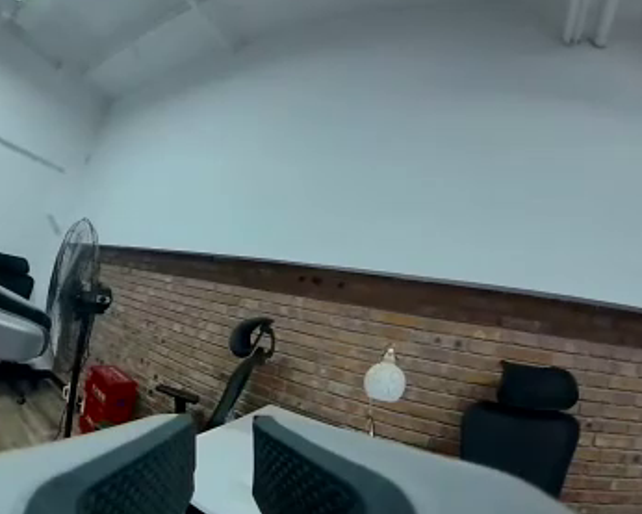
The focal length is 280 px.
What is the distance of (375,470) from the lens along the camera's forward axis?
69mm

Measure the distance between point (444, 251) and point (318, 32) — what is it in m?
1.611

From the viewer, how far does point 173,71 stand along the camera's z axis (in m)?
2.158

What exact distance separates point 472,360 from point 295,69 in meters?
1.801

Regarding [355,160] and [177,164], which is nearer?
[355,160]

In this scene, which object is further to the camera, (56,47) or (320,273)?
(56,47)

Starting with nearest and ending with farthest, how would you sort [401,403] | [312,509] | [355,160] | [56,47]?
1. [312,509]
2. [401,403]
3. [355,160]
4. [56,47]

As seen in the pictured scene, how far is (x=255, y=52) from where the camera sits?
1.828 metres

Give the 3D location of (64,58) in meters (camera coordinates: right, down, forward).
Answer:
(-2.332, -2.123, 1.754)

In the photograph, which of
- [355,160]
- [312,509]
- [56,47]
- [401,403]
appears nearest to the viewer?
[312,509]

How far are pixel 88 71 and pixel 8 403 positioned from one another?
3.249 m

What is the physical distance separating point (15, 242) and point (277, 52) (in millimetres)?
2684

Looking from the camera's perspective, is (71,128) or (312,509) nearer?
(312,509)

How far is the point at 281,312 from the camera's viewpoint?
4.467 feet

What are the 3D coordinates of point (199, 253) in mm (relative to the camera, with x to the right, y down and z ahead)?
(-653, -27, 1446)

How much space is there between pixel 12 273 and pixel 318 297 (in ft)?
8.145

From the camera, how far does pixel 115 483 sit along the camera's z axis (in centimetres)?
4.5

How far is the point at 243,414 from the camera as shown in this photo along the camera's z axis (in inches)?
48.74

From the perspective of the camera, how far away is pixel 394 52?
1469 millimetres

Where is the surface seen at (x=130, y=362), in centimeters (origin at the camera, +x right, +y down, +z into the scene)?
(-122.9, 71.3, 150.9)

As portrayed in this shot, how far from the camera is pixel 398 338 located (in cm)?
120.5

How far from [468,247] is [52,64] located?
145.23 inches

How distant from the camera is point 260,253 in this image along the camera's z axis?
1.338 m
